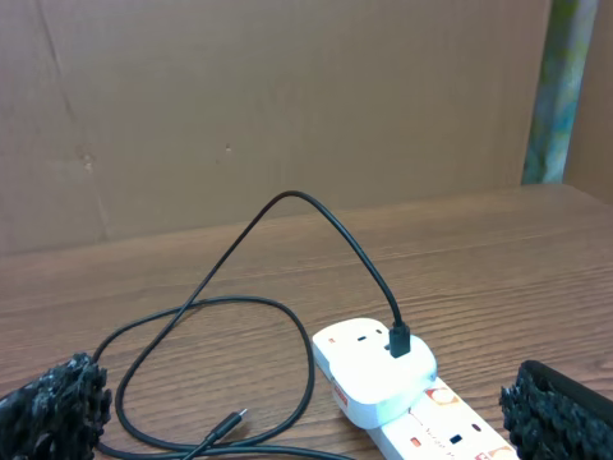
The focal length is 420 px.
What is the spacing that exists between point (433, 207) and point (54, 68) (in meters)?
0.56

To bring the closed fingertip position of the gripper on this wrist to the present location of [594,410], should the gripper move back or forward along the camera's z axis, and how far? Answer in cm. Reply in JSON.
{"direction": "back", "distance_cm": 2.6}

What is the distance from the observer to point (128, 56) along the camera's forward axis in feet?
1.74

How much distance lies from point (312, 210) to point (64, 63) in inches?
15.15

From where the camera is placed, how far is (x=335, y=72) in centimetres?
58.0

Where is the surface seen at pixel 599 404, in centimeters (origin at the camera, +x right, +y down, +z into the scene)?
(5.1, 3.0, 7.0)

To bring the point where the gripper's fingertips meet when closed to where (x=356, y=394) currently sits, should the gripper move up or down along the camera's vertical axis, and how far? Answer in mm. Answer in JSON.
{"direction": "down", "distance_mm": 69}

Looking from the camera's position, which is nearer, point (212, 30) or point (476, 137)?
point (212, 30)

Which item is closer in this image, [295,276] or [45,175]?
[295,276]

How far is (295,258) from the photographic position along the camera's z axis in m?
0.53

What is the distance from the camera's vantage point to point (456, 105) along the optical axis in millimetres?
629

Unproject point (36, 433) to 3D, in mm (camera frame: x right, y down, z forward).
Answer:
(-46, 35, 71)

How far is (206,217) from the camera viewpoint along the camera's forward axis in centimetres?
63.2

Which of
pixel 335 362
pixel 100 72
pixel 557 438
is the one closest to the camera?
pixel 557 438

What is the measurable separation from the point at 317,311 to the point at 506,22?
0.50 metres

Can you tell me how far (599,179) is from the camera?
0.63 meters

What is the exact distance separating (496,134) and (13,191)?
72.2 centimetres

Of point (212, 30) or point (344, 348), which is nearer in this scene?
point (344, 348)

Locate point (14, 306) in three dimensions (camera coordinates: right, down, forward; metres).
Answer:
(-0.333, 0.087, 0.476)

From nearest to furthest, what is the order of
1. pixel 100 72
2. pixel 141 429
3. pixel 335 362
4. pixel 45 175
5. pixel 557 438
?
pixel 557 438
pixel 335 362
pixel 141 429
pixel 100 72
pixel 45 175

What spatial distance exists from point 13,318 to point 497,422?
1.589ft

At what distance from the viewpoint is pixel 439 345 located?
36.8 centimetres

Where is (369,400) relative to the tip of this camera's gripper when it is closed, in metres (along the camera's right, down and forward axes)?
(0.038, 0.072, 0.163)

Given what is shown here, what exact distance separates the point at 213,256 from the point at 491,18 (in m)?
0.52

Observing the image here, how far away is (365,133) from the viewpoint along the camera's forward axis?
62.3 centimetres

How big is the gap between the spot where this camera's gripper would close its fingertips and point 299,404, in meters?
0.24

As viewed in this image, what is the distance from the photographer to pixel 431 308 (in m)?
0.42
